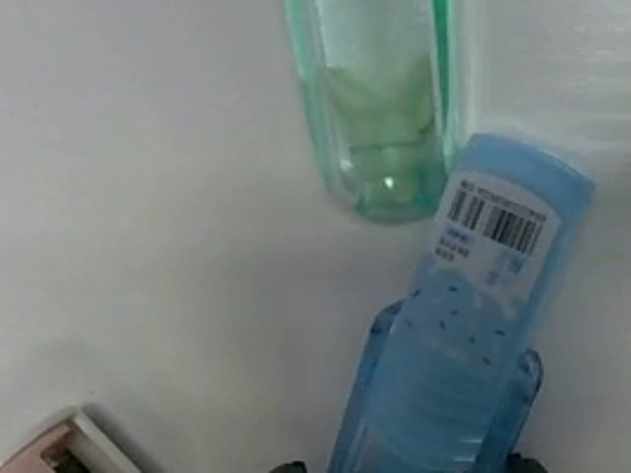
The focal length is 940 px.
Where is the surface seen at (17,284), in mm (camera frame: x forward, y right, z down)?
(168, -50, 9)

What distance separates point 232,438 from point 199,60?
2.44 inches

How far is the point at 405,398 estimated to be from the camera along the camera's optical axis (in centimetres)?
13.8

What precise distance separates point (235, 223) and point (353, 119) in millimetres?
26

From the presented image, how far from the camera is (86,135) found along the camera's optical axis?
0.525ft

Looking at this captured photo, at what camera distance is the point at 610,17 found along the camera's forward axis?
5.29 inches

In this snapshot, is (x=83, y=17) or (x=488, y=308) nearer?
(x=488, y=308)

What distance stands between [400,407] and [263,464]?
3.3cm

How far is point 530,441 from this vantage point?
0.476 ft

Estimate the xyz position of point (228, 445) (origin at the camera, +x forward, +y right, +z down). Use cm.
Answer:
(16.0, -1.5, 3.6)

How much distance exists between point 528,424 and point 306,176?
53 mm

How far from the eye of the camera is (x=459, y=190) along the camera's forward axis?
140mm

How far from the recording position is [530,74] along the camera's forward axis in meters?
0.139

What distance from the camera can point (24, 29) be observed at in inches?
6.32

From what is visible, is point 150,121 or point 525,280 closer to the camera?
point 525,280

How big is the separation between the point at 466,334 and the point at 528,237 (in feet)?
0.056

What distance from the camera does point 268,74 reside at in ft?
0.492

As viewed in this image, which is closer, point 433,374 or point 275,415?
point 433,374

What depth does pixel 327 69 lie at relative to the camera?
0.147 meters

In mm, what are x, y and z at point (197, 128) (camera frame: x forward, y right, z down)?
(154, -18, -16)

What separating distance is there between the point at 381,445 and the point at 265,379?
2.6cm
